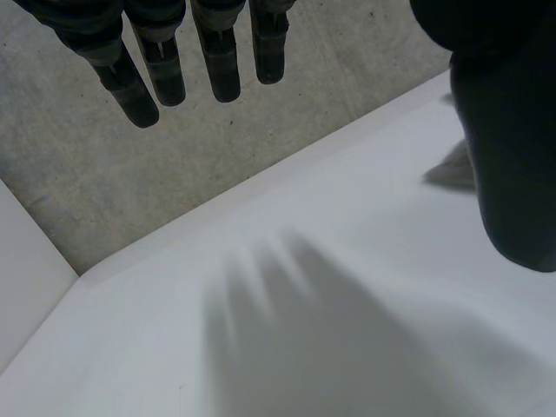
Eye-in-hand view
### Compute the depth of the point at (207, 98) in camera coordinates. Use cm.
around 56.9 centimeters

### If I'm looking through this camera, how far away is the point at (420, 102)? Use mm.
around 509 millimeters

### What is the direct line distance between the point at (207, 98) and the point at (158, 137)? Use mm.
around 104 millimeters

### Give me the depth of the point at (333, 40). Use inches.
around 23.3 inches

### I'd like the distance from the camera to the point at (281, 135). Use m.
around 0.609 meters

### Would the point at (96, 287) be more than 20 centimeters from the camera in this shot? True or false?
true

